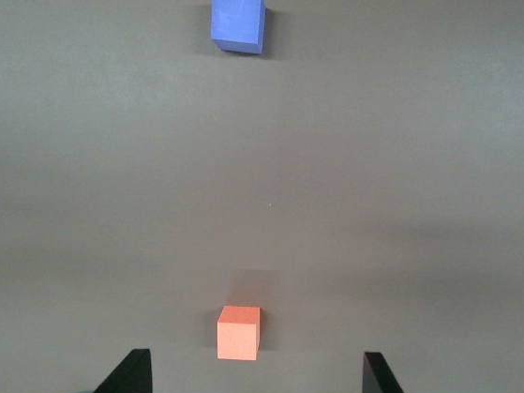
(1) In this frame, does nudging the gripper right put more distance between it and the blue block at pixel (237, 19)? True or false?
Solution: true
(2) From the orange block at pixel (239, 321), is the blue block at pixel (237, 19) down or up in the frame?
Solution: up
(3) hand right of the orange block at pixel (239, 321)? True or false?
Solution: true
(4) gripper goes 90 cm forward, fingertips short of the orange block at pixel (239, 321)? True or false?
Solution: false
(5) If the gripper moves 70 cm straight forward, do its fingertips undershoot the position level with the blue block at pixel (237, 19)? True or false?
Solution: false
